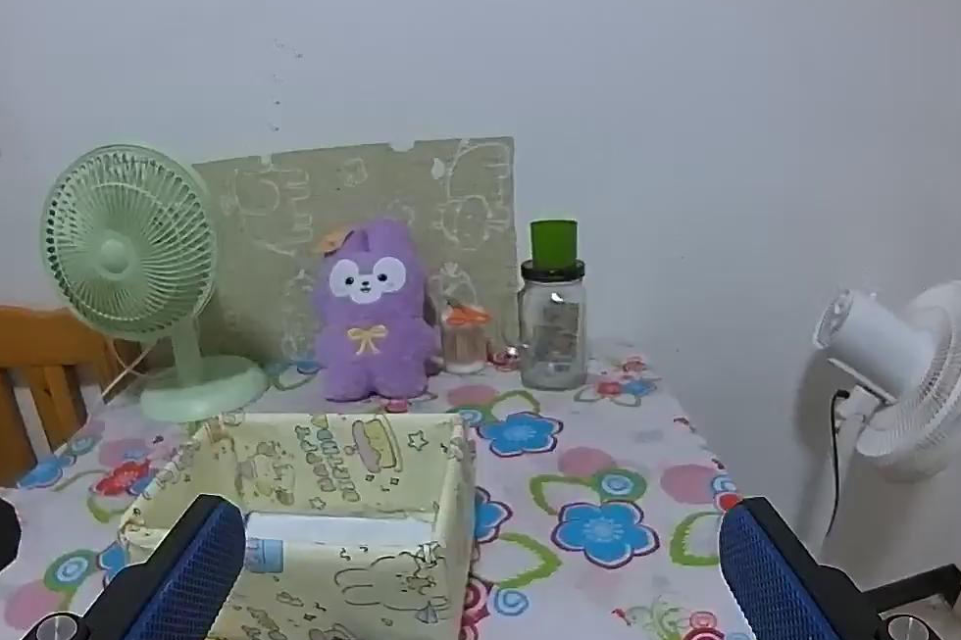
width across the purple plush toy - 12.3 cm
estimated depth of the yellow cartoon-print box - 43.6 cm
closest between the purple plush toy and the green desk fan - the green desk fan
